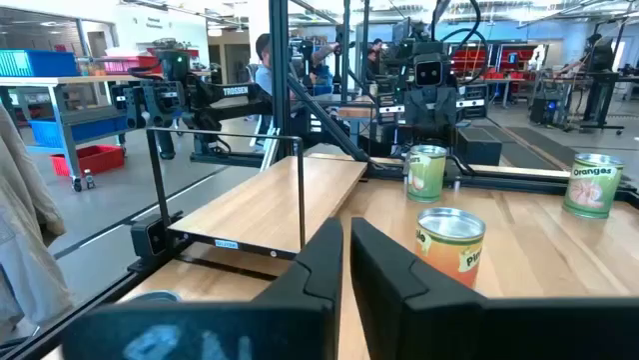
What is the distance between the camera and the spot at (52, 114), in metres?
3.420 metres

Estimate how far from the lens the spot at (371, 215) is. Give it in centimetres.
57.5 centimetres

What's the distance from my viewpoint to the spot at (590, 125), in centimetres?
502.3 centimetres

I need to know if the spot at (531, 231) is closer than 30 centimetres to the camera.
no

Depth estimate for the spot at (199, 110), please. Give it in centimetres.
85.2 centimetres

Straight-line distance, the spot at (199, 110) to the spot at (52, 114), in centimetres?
364.4 centimetres

